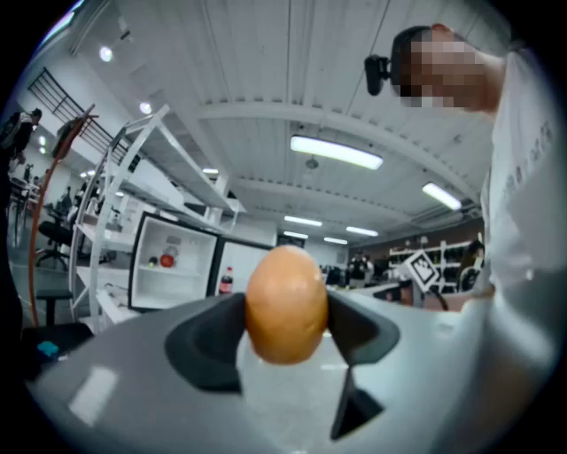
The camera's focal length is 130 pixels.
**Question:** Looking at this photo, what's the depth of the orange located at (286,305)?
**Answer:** 0.07 m

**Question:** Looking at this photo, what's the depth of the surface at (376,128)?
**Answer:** 1.21 m

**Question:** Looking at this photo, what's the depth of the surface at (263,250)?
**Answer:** 0.77 m

